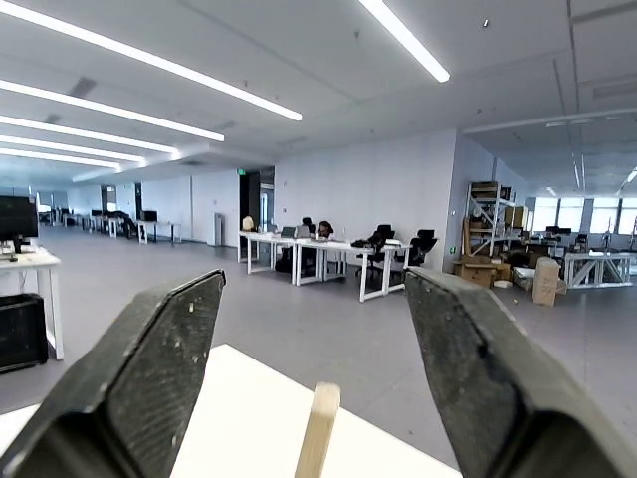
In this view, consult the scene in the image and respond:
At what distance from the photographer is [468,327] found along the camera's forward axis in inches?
2.49

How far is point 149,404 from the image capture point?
0.062m

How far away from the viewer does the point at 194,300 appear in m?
0.080

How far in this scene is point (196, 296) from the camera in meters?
0.081

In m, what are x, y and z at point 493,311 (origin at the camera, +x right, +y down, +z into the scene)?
(0.037, 0.011, 0.063)

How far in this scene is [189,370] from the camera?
0.077m

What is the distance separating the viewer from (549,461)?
4.8 cm

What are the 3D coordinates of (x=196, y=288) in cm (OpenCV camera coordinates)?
(-3.1, 0.8, 8.1)

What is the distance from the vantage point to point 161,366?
6.5 centimetres

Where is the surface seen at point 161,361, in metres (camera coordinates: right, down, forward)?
(-0.033, 0.022, 0.065)

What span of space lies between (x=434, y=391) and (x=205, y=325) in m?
0.065

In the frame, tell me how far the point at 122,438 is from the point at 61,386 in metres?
0.015

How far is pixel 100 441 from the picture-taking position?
53 millimetres

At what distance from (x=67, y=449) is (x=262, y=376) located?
2.237 feet

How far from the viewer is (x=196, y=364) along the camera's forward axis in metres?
0.081
